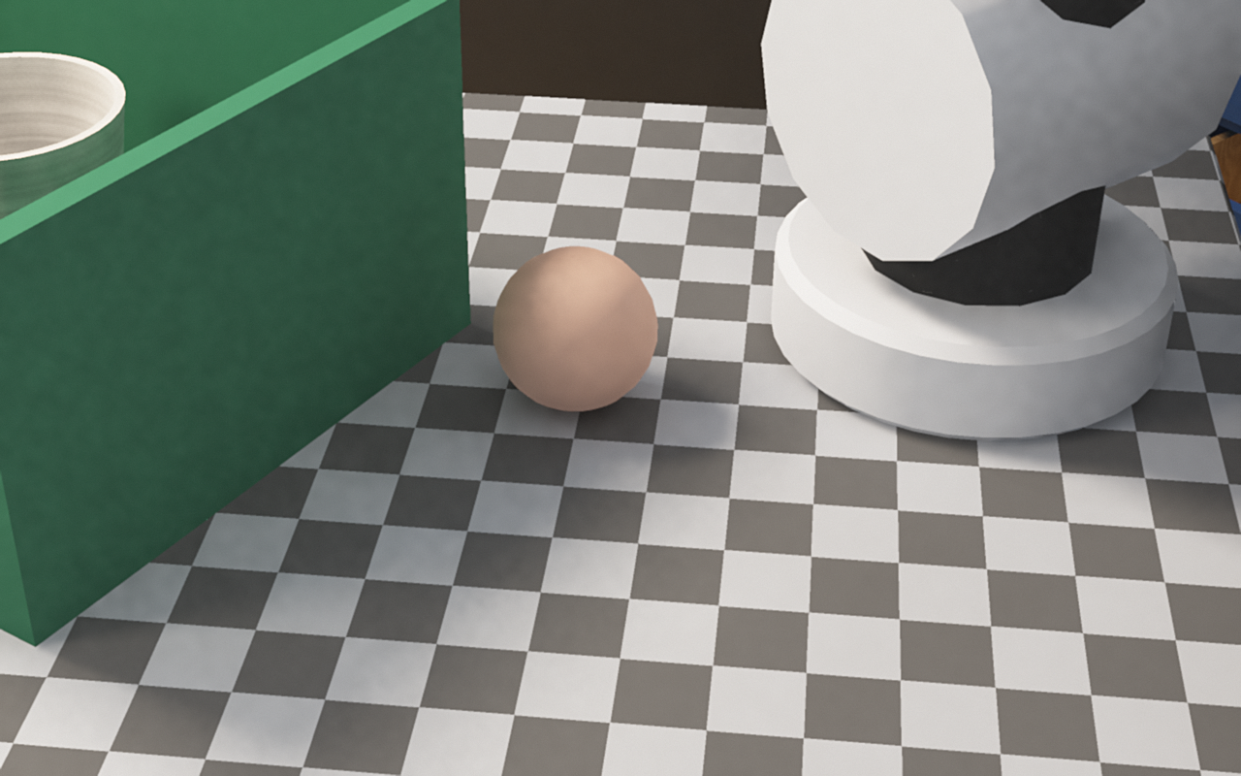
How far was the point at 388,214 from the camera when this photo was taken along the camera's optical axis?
626 mm

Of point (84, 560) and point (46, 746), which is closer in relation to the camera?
point (46, 746)

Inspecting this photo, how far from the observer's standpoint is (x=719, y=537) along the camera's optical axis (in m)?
0.590

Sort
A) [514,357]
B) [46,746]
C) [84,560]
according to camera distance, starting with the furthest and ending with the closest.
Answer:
[514,357] → [84,560] → [46,746]

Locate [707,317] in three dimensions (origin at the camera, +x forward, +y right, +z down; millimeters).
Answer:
(692, 30, -24)

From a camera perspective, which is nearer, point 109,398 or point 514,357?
point 109,398

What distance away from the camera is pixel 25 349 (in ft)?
1.668

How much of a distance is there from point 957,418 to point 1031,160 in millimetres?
90

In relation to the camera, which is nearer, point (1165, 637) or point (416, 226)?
point (1165, 637)

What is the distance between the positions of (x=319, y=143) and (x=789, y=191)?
23.9 cm

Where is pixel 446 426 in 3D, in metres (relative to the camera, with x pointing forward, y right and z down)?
(0.636, -0.055, 0.012)

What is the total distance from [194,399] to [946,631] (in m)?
0.222

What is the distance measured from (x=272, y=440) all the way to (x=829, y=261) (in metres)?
0.188

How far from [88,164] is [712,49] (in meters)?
0.545

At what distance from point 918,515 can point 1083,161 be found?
0.116 metres

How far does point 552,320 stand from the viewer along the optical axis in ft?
2.004

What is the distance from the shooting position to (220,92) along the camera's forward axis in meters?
0.689

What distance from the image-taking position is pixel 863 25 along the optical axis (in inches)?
23.29

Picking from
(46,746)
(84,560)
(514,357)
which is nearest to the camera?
(46,746)

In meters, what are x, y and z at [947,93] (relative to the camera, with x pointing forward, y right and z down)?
(0.572, 0.093, -0.084)

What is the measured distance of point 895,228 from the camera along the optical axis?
61.0 cm

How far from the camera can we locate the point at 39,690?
53.3cm

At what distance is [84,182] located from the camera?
51.6 cm
